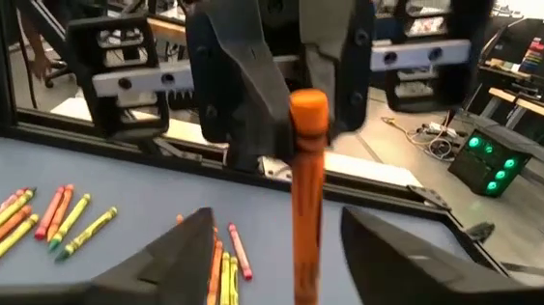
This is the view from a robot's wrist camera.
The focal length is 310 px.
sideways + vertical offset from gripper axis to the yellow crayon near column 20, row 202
Left: 25.6 cm, down: 9.6 cm

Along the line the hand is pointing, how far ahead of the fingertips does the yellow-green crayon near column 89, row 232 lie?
Approx. 18.9 cm

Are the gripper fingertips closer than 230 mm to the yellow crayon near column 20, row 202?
No

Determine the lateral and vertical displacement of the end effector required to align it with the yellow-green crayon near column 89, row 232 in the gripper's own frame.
Left: 17.4 cm, down: 12.1 cm

